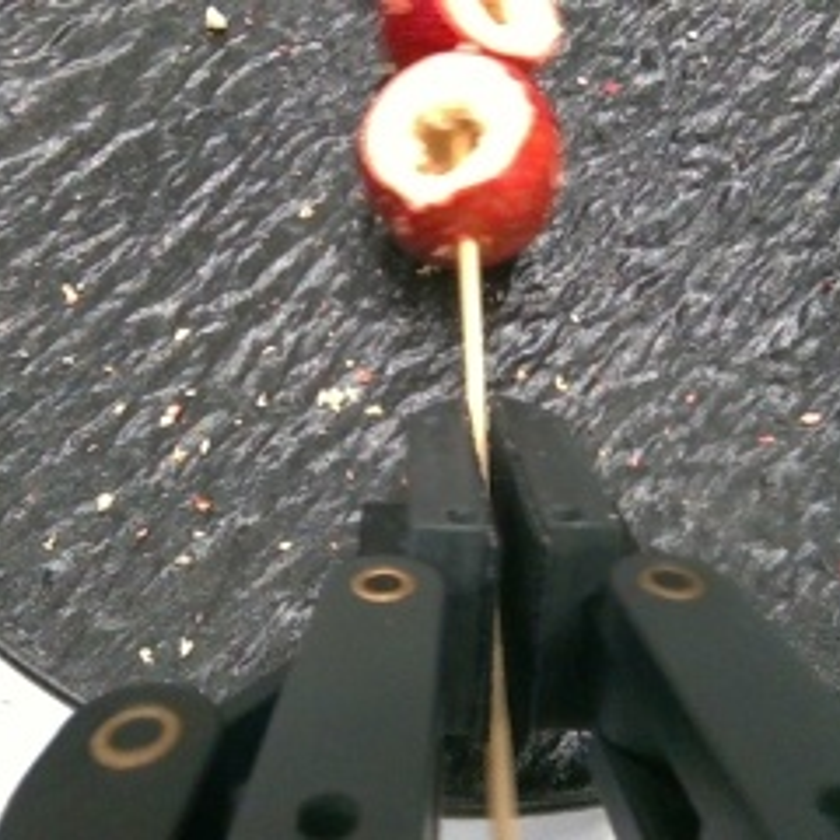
Any idea how wide the fruit at 456,131 is in inches? about 1 in
